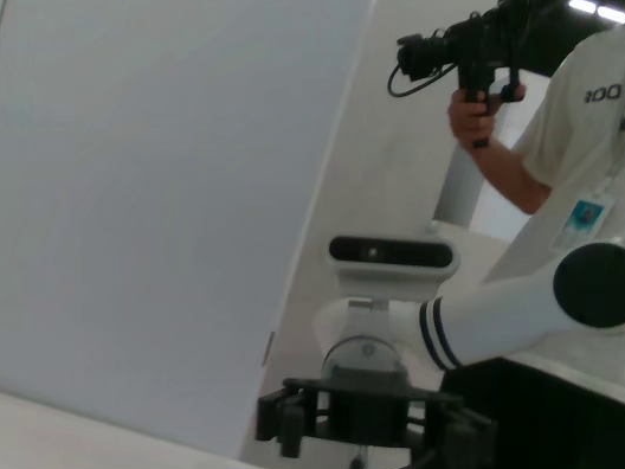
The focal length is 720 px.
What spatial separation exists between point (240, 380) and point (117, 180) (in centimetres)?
26.8

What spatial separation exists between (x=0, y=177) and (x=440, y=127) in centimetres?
135.5

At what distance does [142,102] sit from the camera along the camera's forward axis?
0.806m

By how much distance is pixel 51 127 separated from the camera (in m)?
0.798

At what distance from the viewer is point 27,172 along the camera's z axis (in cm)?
79.7

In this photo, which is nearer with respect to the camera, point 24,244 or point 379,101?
point 24,244

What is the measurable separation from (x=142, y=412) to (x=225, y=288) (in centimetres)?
17.0

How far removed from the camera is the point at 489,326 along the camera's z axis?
634 mm

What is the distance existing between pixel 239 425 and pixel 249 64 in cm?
41.4

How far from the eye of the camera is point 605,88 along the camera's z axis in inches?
42.79

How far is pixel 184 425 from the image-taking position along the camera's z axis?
0.825 metres

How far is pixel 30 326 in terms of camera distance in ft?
2.640

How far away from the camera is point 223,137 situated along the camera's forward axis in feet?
2.679

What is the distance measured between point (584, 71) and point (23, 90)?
812 mm

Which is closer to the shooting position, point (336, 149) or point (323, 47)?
point (323, 47)

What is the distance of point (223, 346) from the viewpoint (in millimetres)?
826

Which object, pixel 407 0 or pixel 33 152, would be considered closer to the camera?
pixel 33 152

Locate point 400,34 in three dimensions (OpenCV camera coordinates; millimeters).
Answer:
(234, -531, 1938)

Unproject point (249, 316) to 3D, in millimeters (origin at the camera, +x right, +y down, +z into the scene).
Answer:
(-73, 95, 827)

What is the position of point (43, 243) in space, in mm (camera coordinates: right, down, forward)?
(-301, 10, 802)

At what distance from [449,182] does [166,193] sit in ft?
5.305
